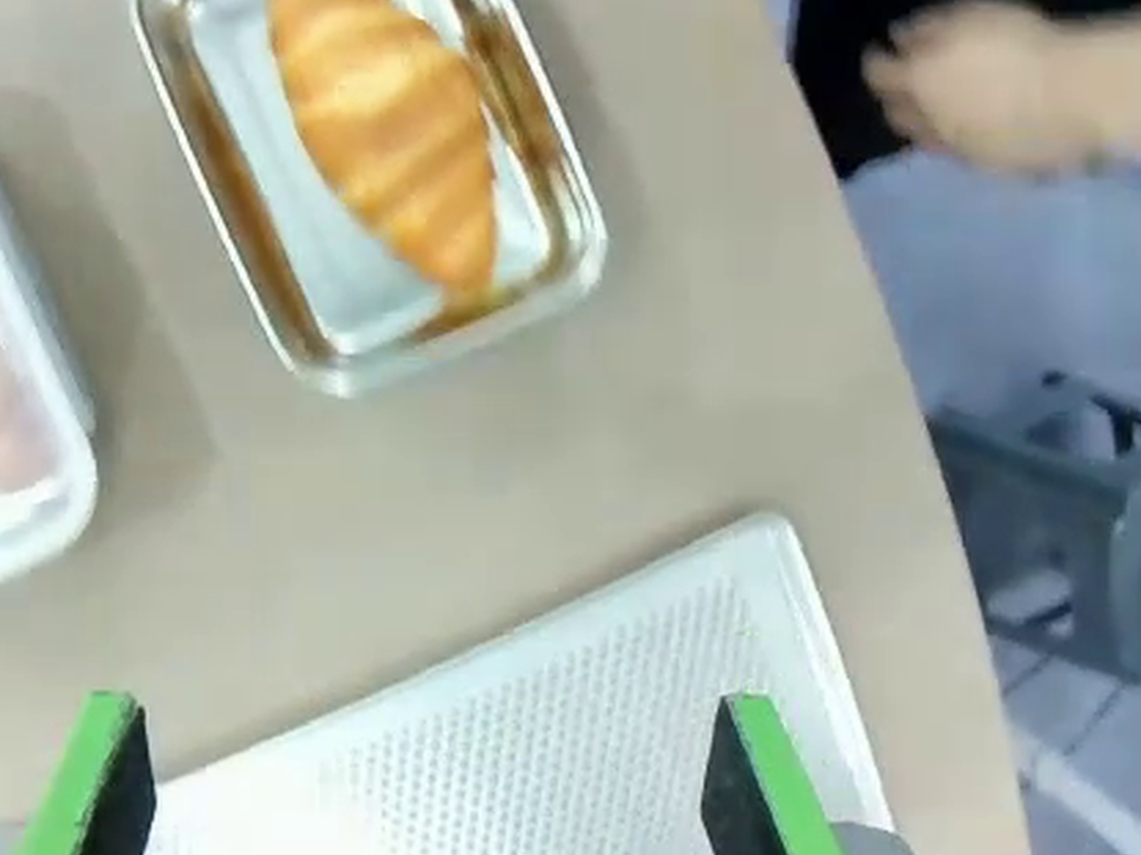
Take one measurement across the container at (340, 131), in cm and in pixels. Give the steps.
Physical size ≈ 12.9 cm
Edges: (201, 192), (532, 49)
Size in pixels = sqrt((532 - 201)^2 + (192 - 49)^2) = 361 px
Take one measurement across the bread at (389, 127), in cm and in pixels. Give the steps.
Physical size ≈ 6.7 cm
Edges: (305, 149), (481, 103)
Size in pixels = sqrt((481 - 305)^2 + (149 - 103)^2) = 182 px
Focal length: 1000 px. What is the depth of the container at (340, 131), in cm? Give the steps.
Depth = focal length * physical size / size in pixels = 1000 * 12.9 / 361 = 35.7 cm
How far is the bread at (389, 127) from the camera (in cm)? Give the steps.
Depth = focal length * physical size / size in pixels = 1000 * 6.7 / 182 = 36.8 cm
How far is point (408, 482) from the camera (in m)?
0.417
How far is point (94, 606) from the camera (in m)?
0.419
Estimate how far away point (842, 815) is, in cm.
45.0
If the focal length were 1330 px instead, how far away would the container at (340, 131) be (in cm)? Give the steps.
Depth = focal length * physical size / size in pixels = 1330 * 12.9 / 361 = 47.5 cm
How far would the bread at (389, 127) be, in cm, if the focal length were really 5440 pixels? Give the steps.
Depth = focal length * physical size / size in pixels = 5440 * 6.7 / 182 = 200.3 cm
